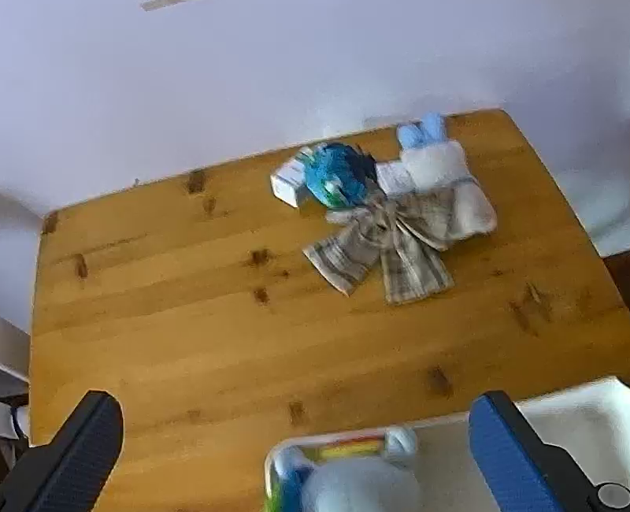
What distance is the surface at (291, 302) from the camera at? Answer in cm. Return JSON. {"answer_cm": 47}
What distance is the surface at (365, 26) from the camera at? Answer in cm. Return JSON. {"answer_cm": 46}
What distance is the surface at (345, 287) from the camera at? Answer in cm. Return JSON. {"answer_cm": 47}
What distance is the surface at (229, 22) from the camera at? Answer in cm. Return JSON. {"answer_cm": 42}
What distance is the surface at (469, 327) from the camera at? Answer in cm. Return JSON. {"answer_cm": 44}
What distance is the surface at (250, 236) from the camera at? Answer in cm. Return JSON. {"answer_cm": 52}
